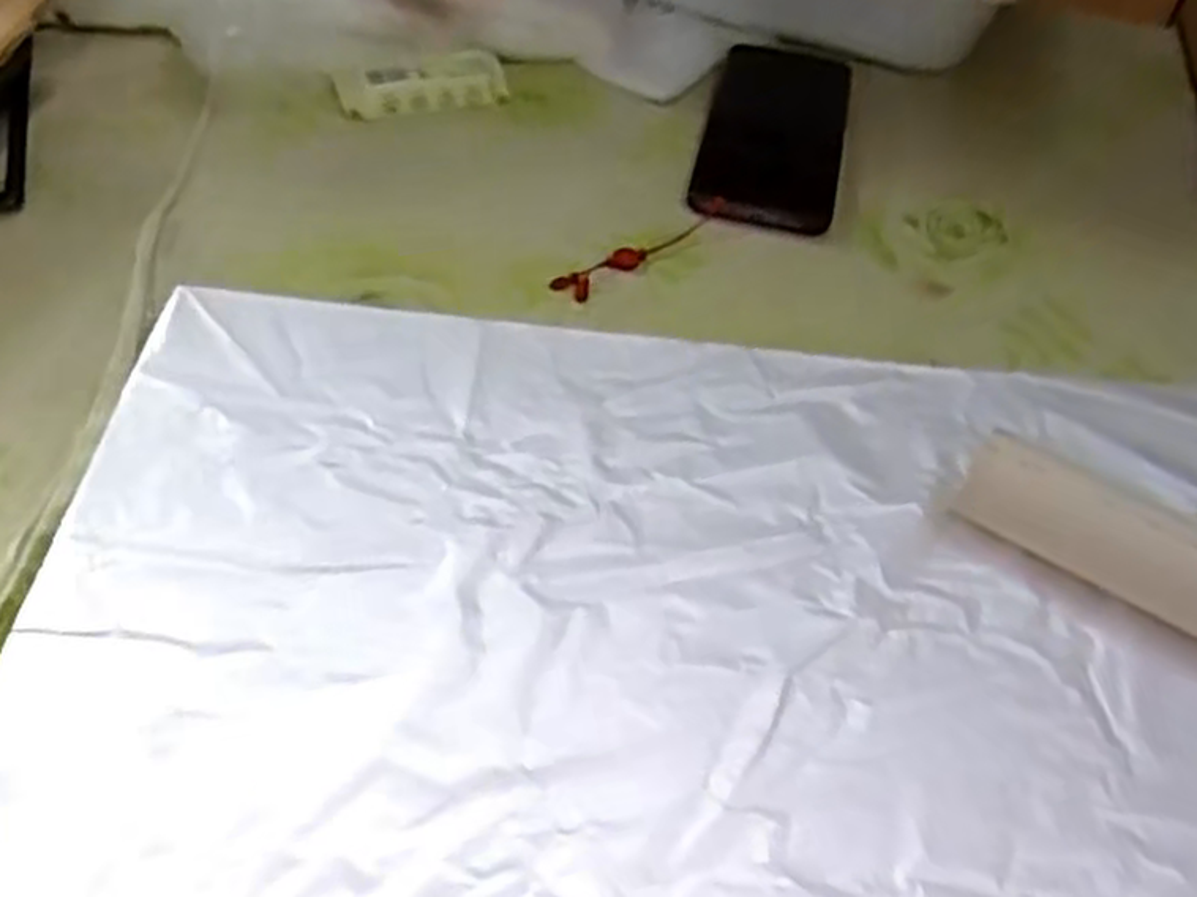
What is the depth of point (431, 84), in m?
0.63
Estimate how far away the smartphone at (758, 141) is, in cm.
64.4
